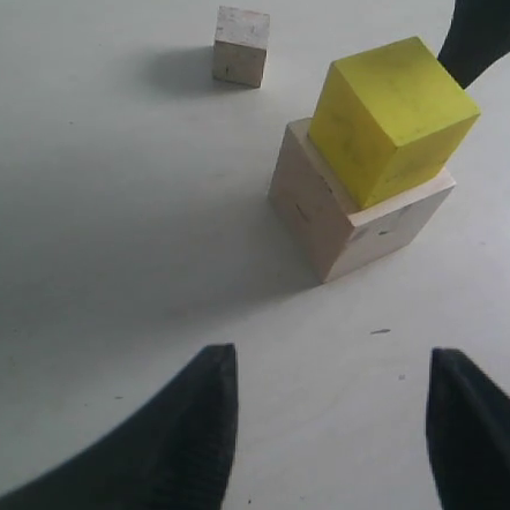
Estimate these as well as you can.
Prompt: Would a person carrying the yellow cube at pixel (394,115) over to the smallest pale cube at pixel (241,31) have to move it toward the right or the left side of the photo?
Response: left

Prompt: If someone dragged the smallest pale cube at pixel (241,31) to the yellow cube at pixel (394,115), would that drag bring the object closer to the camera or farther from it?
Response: closer

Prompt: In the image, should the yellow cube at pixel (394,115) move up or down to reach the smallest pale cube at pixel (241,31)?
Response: up

